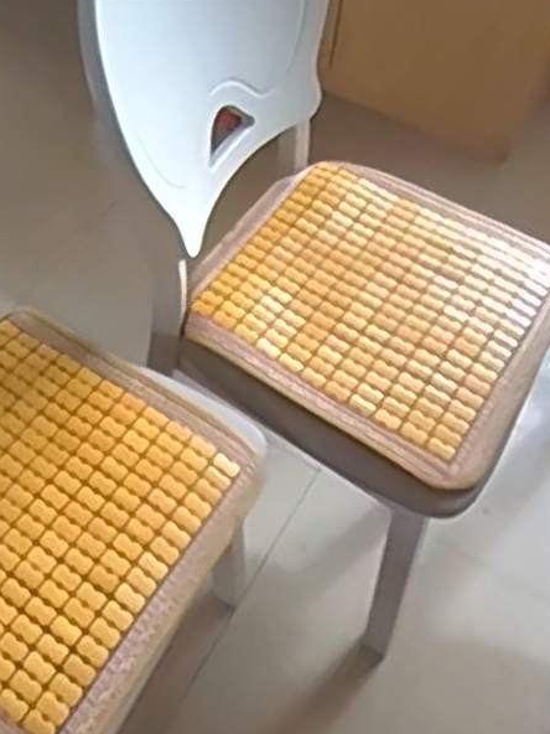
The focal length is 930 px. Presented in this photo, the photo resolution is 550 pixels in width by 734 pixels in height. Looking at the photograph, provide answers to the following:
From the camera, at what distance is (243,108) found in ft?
3.579

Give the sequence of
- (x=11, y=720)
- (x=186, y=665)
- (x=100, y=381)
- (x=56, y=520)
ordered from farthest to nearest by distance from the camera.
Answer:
1. (x=186, y=665)
2. (x=100, y=381)
3. (x=56, y=520)
4. (x=11, y=720)

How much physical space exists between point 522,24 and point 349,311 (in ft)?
2.769

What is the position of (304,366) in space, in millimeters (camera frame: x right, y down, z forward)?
(32, -3, 1094)

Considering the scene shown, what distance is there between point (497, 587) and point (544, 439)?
370 millimetres

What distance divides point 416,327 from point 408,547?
25.7cm

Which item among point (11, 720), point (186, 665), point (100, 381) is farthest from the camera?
point (186, 665)

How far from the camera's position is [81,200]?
1748 mm

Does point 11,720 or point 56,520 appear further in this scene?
point 56,520

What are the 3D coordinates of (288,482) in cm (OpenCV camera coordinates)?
(1.7, 17.6, 151.9)

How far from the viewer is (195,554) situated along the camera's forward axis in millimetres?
959

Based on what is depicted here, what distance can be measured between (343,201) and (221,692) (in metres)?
0.699

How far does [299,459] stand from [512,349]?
490mm

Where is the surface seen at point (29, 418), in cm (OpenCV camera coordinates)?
(-26.8, 5.6, 100.9)

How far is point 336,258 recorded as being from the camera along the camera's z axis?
46.95 inches

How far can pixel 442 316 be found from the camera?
1.161 metres

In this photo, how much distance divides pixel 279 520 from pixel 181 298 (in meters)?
0.514

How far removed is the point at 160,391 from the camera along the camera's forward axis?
106.5 cm

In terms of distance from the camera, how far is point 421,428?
1.066 m

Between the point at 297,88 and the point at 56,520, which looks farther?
the point at 297,88

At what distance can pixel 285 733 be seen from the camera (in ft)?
4.488

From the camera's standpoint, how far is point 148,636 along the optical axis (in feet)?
2.991

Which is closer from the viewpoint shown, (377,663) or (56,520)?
(56,520)
